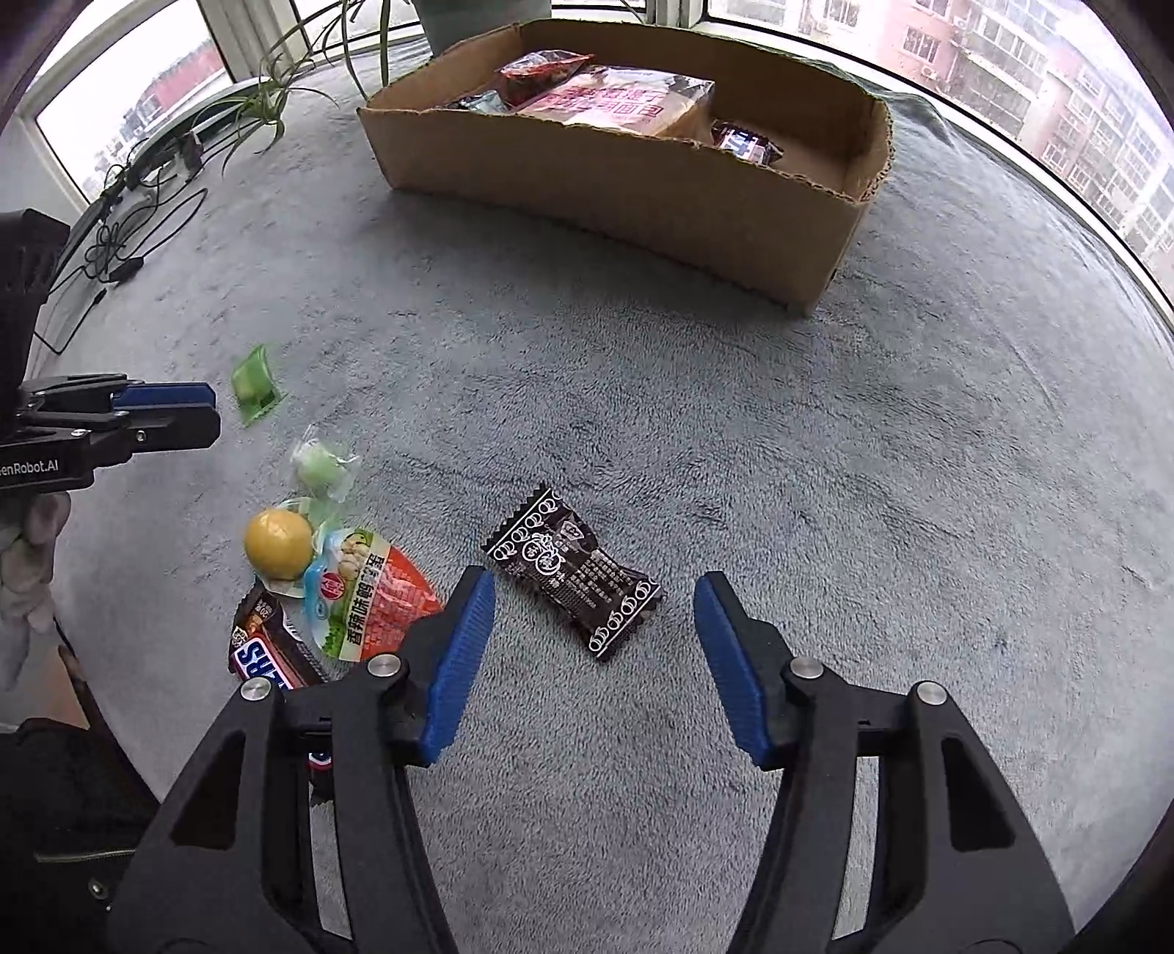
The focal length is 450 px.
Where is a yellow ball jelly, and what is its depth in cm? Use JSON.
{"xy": [276, 543], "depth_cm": 13.0}
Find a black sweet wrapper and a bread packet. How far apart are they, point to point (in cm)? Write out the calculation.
Black sweet wrapper: pixel (577, 569), depth ≈ 13.1 cm
Bread packet: pixel (624, 100), depth ≈ 17.3 cm
Difference in the image plane ≈ 21.6 cm
Depth difference = 17.3 - 13.1 = 4.2 cm
Total distance = sqrt(difference in the image plane^2 + depth difference^2) = sqrt(21.6^2 + 4.2^2) = 22.0 cm
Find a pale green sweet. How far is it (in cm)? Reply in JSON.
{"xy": [316, 464], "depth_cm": 14.4}
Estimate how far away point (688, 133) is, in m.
0.190
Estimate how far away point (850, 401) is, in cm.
15.3
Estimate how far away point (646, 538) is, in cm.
14.0
